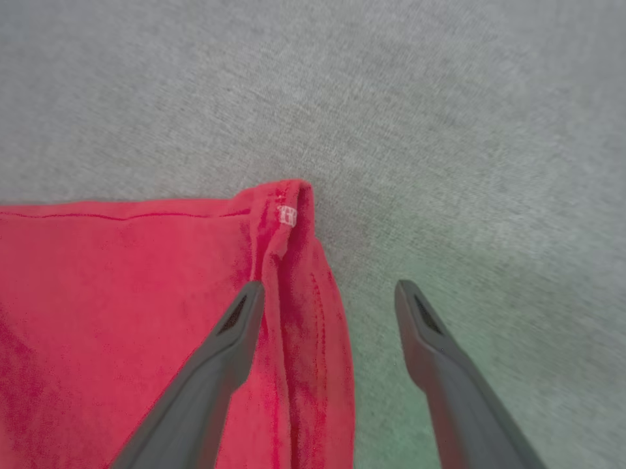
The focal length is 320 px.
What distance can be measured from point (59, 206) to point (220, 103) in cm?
8.8

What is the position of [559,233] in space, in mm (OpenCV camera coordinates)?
(106, 0, 133)

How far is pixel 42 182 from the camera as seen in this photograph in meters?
0.152

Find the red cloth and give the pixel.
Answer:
(67, 312)

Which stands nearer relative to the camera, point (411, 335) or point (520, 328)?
point (411, 335)

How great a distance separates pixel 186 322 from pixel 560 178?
0.569ft

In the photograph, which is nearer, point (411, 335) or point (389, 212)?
point (411, 335)

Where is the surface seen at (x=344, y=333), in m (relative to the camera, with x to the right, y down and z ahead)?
(0.013, 0.040, 0.130)

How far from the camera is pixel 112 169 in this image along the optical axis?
0.489ft

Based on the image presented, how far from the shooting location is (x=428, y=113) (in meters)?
0.143

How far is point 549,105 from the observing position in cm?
14.2

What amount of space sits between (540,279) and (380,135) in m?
0.092

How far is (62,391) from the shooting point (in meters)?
0.137

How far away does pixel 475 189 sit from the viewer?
137mm

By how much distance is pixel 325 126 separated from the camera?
144 millimetres

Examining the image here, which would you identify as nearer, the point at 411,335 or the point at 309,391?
the point at 411,335

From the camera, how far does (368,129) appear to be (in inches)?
5.64

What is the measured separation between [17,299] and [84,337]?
39mm
